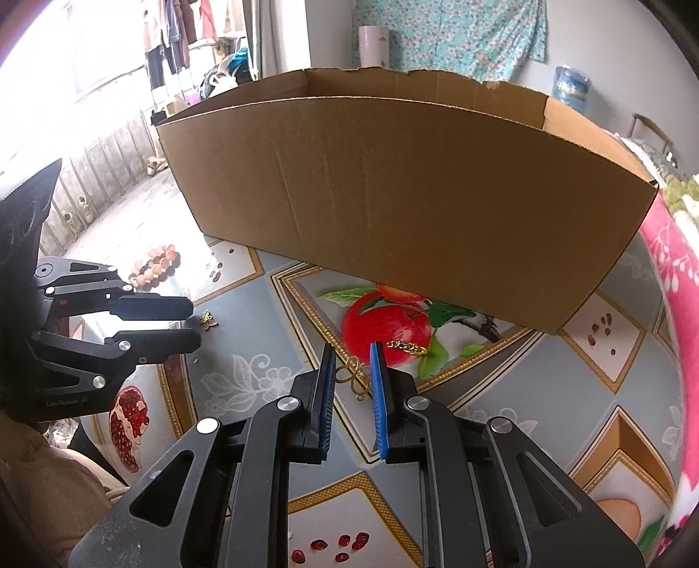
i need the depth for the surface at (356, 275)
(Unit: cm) Roughly 17.2cm
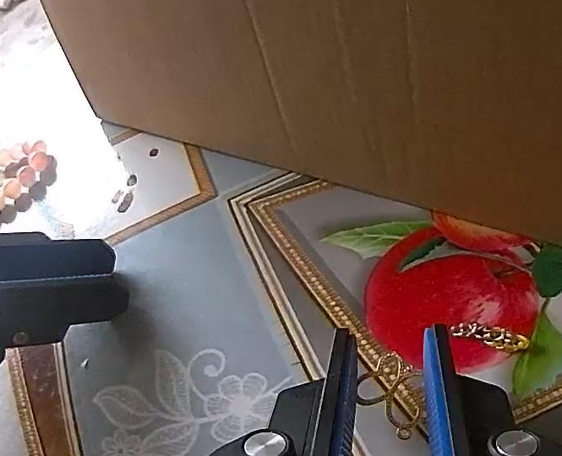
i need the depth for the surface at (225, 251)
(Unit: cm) Roughly 17.4cm
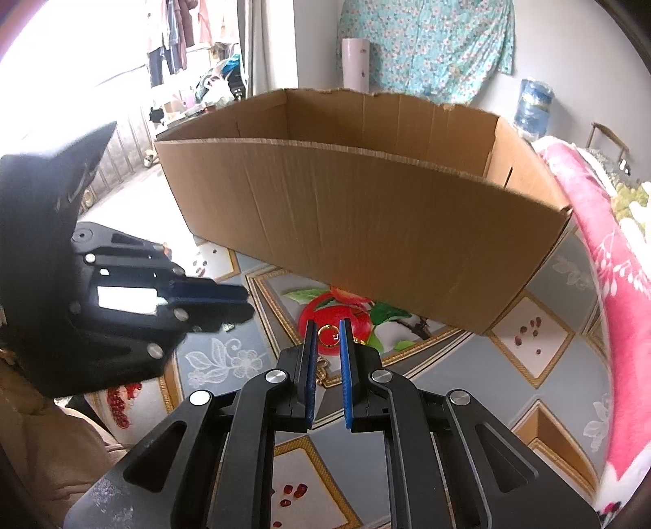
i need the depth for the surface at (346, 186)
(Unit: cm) Roughly 11.7cm
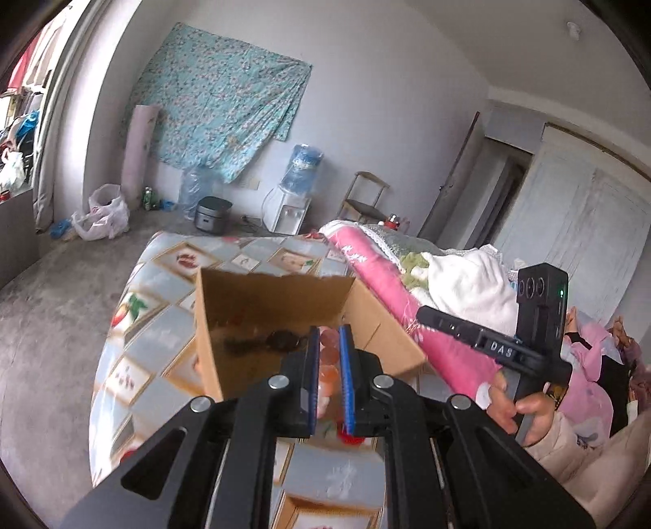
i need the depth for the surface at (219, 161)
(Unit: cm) Roughly 170.1cm
